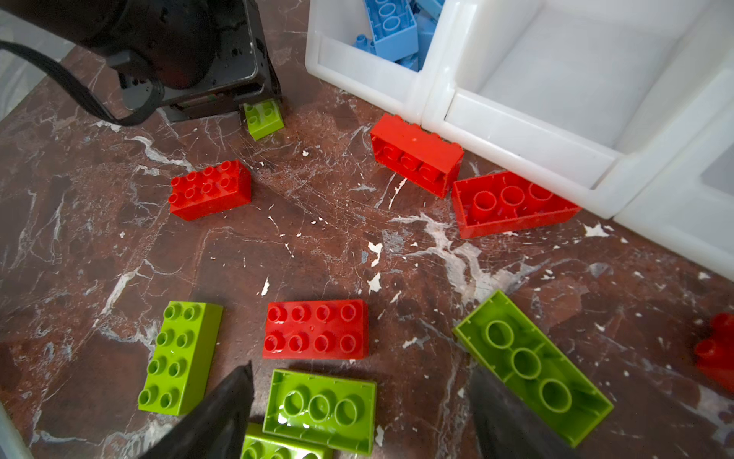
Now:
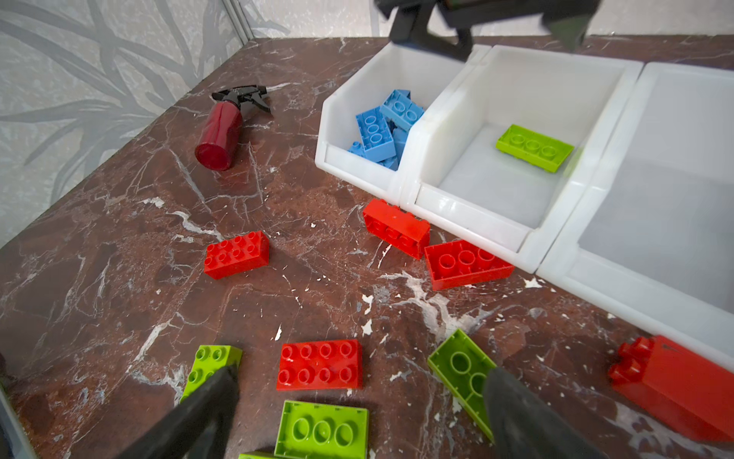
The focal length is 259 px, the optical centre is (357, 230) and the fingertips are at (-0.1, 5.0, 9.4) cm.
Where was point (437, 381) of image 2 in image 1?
[462, 351]
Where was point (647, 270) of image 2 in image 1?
out of view
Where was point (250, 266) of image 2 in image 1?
[228, 204]
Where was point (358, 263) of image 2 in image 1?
[363, 202]
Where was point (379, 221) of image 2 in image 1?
[393, 146]
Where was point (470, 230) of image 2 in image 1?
[523, 158]
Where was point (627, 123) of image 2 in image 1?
out of view
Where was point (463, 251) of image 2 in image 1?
[508, 187]
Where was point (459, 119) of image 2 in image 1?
out of view
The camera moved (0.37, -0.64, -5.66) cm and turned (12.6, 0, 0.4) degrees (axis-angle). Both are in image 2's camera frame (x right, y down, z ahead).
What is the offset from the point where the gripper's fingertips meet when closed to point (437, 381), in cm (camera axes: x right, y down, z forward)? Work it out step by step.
In image 1: (462, 351)
Lens distortion: small
Corrected for the turn = (462, 351) rotated by (-12.6, 0, -0.4) degrees = (478, 429)
Shift in y = 429 - 381 = 48 px
Pixels from centre = 429 - 230 = 199 px
Depth = (focal length · move down - pixels from centre · move ahead) / shift = (259 · (-0.64) - 199 · (-5.66)) / 48 = (-165.76 - (-1126.34)) / 48 = 960.58 / 48 = 20.0 cm
Right of the camera ≈ 6.2 cm
Down from the camera ≈ 10.8 cm
Offset = (right, down, depth) - fingertips = (6.2, 10.8, 20.0) - (-0.1, 5.0, 9.4) = (6.3, 5.8, 10.6) cm
If I closed now, would that point be between the fingertips? no
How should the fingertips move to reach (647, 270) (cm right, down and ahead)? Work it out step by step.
In image 1: out of view, so can't triangulate
Depth by eye ≈ 19.9 cm
Right of the camera ≈ 22.3 cm
Down from the camera ≈ 2.8 cm
Offset = (right, down, depth) - fingertips = (22.3, 2.8, 19.9) - (-0.1, 5.0, 9.4) = (22.4, -2.2, 10.5) cm
If I closed now, would that point be between the fingertips? no
